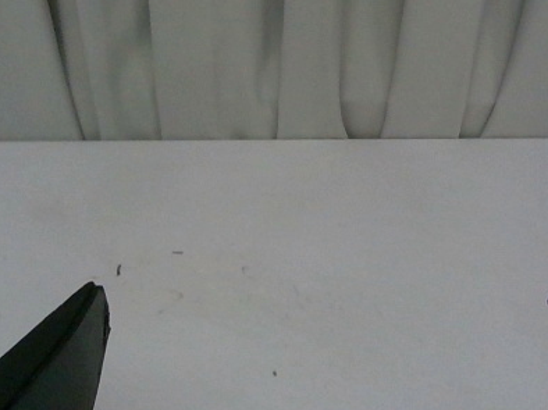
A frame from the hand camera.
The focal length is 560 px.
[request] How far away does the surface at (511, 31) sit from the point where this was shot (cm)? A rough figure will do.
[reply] 59 cm.
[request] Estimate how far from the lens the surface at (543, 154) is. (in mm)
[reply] 671 mm.
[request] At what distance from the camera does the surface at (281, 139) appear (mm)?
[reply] 672 mm.
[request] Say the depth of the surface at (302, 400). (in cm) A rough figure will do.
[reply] 39 cm.
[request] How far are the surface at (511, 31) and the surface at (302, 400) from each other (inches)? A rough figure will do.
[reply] 18 in.
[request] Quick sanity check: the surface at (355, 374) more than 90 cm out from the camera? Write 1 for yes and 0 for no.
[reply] 0
